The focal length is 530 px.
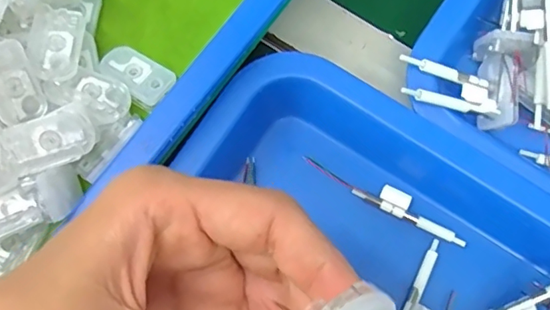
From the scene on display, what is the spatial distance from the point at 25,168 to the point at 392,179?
0.17 meters

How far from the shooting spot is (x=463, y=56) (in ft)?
0.91

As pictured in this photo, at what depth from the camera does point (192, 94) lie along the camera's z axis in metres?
0.24

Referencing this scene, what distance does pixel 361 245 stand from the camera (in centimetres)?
26.4

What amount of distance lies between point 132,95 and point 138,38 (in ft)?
0.13

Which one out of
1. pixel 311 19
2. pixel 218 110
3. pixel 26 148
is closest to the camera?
pixel 26 148

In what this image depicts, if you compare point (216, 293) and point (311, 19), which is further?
point (311, 19)

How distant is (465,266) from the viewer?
25.7 cm

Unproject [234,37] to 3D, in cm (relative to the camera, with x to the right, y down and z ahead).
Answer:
(-1.9, -5.4, 24.1)

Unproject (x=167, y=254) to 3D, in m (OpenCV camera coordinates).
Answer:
(-0.030, 0.028, 0.149)

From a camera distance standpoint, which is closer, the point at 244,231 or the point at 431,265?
the point at 244,231

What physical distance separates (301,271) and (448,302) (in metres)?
0.14

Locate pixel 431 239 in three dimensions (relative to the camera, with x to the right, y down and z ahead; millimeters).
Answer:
(77, 41, 260)

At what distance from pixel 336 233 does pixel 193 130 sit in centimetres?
8.8

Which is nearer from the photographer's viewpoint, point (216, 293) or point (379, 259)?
point (216, 293)

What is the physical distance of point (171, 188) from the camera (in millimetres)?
144

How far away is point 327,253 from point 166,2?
18.6 cm

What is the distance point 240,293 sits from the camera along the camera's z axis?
166 millimetres

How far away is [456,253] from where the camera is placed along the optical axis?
0.847ft

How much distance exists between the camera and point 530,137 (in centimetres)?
27.2

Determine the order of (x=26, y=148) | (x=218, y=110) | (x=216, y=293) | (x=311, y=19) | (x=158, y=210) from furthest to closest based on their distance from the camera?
(x=311, y=19) → (x=218, y=110) → (x=26, y=148) → (x=216, y=293) → (x=158, y=210)

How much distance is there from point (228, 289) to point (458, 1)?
0.591ft

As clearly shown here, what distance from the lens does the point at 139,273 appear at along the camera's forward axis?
0.14 metres
